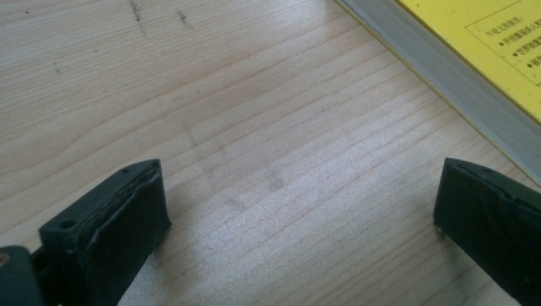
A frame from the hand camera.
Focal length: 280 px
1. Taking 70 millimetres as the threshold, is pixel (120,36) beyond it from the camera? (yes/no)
yes
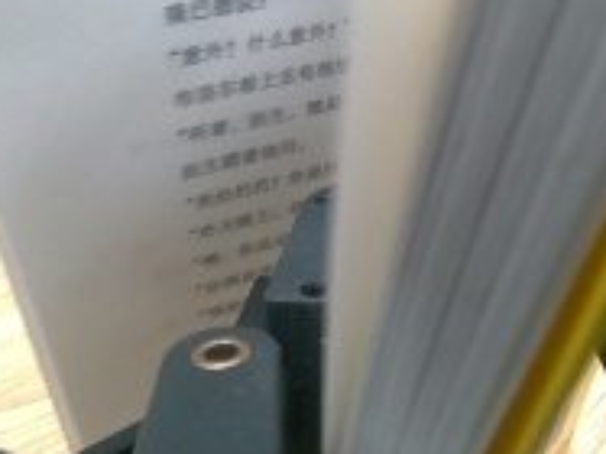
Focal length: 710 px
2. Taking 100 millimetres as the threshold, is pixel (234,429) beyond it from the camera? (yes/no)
no
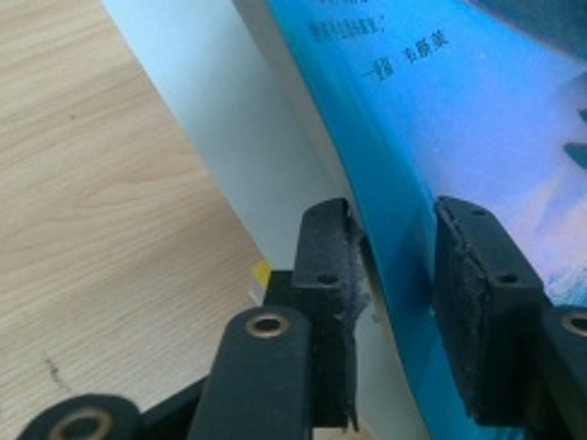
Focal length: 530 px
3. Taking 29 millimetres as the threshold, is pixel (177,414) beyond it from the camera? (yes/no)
yes
